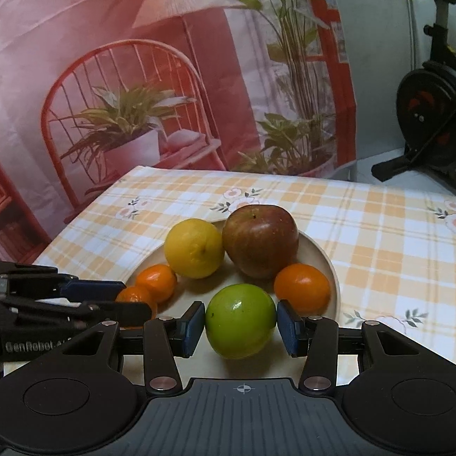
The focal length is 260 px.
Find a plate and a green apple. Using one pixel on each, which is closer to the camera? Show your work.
Plate: at (271, 363), depth ≈ 17.4 cm
Green apple: at (242, 310), depth ≈ 13.0 cm
Depths: 13.0 < 17.4
Answer: green apple
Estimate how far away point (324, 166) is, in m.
0.842
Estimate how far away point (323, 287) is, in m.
0.182
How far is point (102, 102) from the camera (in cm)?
47.3
